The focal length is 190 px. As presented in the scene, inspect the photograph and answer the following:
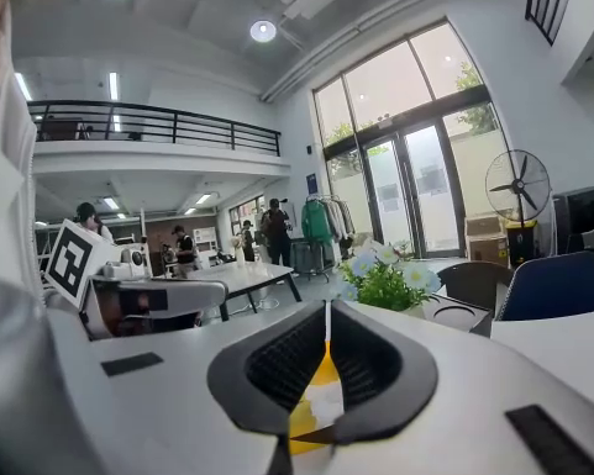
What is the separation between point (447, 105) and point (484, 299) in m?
3.165

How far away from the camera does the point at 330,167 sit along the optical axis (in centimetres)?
404.7

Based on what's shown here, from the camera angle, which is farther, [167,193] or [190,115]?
[167,193]

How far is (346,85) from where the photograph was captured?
3.287m

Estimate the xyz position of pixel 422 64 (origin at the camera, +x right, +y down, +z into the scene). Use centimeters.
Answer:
(218.8, -312.8, 201.5)

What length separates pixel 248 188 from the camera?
593.4 centimetres

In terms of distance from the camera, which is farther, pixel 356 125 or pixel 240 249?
pixel 356 125

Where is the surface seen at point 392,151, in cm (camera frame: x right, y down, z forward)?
(175.4, -160.6, 294.2)

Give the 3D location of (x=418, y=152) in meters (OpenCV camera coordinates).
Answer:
(2.092, -1.466, 2.599)

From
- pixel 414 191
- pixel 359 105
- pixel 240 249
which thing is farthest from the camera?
pixel 359 105

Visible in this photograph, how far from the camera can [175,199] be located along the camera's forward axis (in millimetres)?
5378

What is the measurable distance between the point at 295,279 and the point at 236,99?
455.9cm

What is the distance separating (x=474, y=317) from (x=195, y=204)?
21.024 ft

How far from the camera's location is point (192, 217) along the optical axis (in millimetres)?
6406

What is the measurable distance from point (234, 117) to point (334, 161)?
2662mm

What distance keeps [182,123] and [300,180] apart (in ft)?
9.470

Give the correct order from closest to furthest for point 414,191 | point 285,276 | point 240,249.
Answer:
point 285,276 → point 240,249 → point 414,191

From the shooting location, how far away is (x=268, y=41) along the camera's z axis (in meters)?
3.187

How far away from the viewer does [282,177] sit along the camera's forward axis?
4.689 metres

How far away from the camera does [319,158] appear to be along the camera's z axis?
391.3cm

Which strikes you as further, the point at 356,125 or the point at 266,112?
the point at 266,112

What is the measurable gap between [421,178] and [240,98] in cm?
474.0

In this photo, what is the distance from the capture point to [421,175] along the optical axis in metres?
2.652
